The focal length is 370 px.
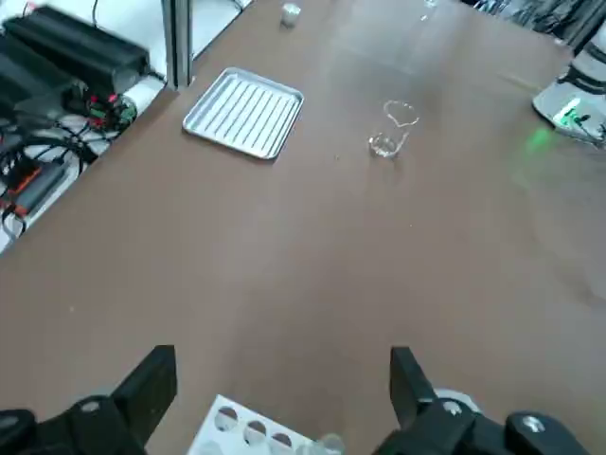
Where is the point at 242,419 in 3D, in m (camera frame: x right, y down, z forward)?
(-0.064, 0.192, 0.376)

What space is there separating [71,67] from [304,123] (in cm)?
47.8

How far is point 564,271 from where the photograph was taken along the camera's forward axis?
755 mm

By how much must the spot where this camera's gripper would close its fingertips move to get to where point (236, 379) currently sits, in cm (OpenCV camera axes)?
(-8.3, 14.4, 33.0)

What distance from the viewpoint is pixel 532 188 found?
89.7 cm

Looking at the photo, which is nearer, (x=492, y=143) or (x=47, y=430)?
(x=47, y=430)

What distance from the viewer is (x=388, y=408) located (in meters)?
0.51

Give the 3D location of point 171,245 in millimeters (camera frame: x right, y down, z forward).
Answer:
(-209, 19, 577)

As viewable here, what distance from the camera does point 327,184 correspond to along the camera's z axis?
28.94 inches

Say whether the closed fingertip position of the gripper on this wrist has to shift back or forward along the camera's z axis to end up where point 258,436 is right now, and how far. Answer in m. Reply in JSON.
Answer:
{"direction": "forward", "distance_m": 0.215}

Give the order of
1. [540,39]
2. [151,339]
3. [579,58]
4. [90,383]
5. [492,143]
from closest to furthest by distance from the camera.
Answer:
1. [90,383]
2. [151,339]
3. [492,143]
4. [579,58]
5. [540,39]

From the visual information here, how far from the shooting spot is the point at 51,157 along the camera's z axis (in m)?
0.61

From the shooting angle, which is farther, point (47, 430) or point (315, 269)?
point (315, 269)

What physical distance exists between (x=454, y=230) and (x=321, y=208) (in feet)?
0.93

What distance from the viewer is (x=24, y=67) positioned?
2.166ft

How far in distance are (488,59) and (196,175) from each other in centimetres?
116.0

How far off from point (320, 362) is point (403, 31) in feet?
3.86

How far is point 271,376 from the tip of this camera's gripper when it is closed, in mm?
374

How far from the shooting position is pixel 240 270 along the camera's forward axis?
580 millimetres

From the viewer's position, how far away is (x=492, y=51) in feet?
4.38

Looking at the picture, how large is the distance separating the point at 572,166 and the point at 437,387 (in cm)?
82.0

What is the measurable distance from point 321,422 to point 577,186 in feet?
2.99

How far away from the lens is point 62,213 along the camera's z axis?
56.3 cm

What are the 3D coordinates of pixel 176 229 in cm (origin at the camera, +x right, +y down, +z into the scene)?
(-20.8, -0.5, 59.5)

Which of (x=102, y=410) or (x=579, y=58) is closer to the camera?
(x=102, y=410)

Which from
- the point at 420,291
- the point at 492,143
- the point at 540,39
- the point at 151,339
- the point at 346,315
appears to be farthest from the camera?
the point at 540,39

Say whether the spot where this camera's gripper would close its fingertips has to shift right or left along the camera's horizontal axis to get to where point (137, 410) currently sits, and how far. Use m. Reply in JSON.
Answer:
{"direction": "left", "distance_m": 0.042}
